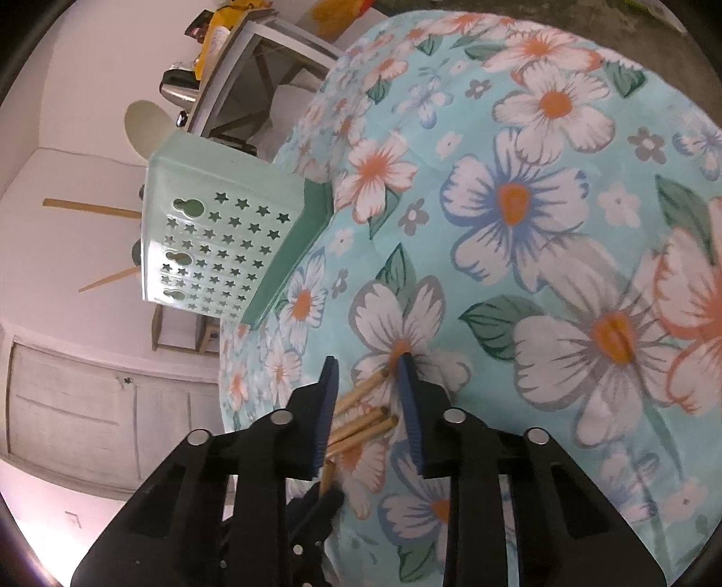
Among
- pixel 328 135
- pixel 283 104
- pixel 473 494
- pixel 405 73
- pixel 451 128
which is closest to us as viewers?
pixel 473 494

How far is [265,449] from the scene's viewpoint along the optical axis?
61 mm

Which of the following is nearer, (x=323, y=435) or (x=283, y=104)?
(x=323, y=435)

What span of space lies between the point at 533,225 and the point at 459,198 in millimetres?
37

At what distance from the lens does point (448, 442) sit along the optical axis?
6.8 cm

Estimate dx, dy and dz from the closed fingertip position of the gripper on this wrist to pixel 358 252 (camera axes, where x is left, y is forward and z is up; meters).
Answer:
(0.007, 0.022, 0.061)

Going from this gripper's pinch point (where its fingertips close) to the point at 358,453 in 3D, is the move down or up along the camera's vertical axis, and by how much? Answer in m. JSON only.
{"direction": "down", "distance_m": 0.044}

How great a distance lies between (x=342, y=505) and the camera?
0.411ft

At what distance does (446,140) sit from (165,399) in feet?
6.421

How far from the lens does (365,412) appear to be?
126 millimetres

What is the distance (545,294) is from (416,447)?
2.50 inches

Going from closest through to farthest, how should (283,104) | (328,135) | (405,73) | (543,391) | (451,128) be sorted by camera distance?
(543,391), (451,128), (405,73), (328,135), (283,104)

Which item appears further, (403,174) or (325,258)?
(325,258)

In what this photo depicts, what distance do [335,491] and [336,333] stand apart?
0.095 metres

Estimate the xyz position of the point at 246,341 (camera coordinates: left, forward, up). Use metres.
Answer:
(0.146, 0.303, -0.054)

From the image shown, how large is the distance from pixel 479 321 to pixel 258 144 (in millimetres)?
1453

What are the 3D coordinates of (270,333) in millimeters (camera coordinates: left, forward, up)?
(85, 227, -32)

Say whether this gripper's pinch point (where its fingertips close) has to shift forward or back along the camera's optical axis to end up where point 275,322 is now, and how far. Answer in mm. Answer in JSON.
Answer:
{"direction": "forward", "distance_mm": 90}

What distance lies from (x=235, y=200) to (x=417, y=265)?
13.0 cm

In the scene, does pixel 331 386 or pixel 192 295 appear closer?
pixel 331 386

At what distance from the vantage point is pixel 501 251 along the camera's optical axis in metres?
0.092

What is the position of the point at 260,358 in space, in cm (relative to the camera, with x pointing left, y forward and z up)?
(10.5, 24.9, -6.0)

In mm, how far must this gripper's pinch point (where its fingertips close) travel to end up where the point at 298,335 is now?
73

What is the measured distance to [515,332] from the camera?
83mm

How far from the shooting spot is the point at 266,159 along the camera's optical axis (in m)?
1.092

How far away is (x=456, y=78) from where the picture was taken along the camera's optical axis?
126mm

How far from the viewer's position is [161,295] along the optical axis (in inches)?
8.76
